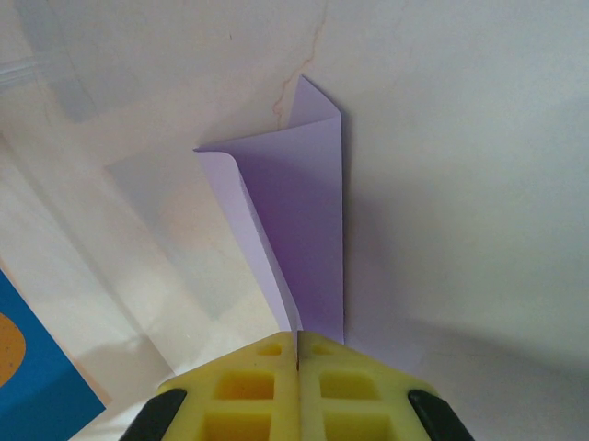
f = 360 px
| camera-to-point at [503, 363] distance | 9.3 cm |
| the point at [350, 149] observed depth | 9.2 cm |
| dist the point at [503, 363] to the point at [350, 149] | 6.9 cm |
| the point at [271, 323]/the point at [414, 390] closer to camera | The point at [414, 390] |
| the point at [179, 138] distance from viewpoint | 15.8 cm |
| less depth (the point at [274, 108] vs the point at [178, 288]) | The point at [274, 108] |
